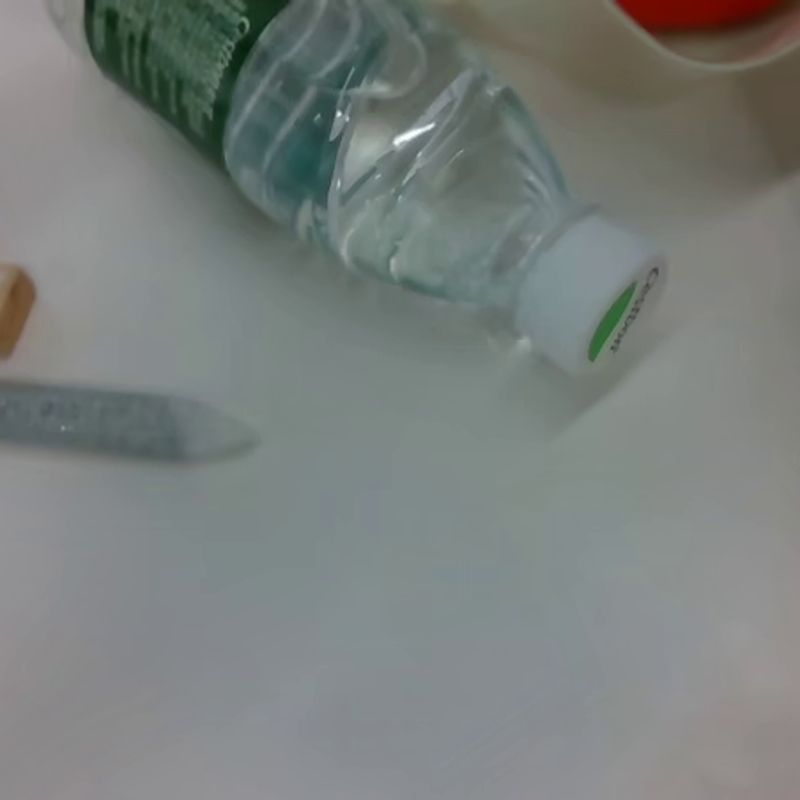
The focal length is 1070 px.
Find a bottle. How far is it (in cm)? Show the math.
Position in the image: (351, 114)
Opposite edges: (289, 225), (454, 34)
Span in pixels = √((454 − 289)² + (225 − 34)²) = 252 px
True span ≈ 5.8 cm
Distance = focal length × true span ÷ span in pixels = 1070 × 5.8 ÷ 252 = 24.6 cm
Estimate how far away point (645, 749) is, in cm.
22.2
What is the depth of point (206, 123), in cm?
25.3
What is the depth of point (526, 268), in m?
0.23
